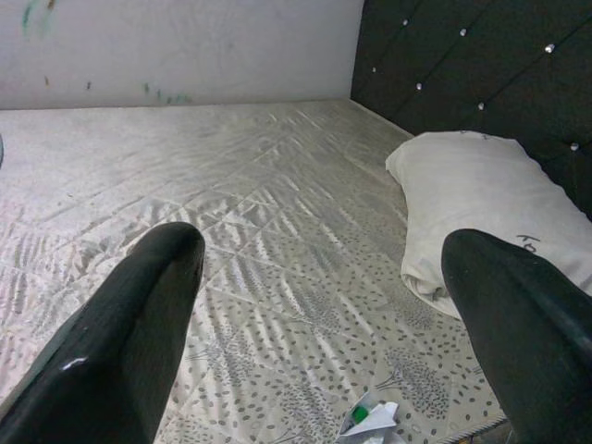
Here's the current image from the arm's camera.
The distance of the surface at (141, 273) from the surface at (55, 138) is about 1206 mm.
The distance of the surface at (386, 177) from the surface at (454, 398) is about 665 mm.
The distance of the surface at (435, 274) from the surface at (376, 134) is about 817 mm.
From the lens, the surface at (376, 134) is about 1322 mm away.
